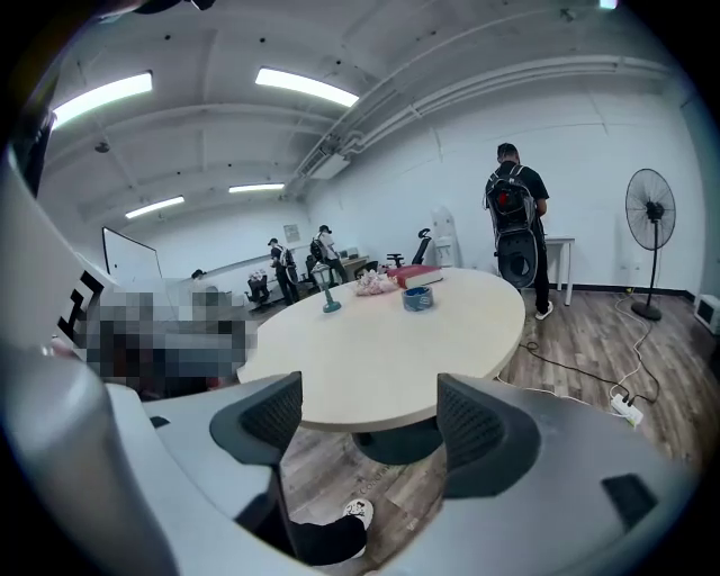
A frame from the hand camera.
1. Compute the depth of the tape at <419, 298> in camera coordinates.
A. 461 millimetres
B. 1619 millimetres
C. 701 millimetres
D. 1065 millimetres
A
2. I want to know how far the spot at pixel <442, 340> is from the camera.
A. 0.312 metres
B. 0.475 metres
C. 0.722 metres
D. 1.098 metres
A
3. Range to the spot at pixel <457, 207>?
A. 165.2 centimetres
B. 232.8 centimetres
B
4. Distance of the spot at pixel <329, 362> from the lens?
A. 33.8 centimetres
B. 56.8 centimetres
A
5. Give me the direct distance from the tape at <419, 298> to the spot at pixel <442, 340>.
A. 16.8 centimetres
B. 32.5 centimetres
A
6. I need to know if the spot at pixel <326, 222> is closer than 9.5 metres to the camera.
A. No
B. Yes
B
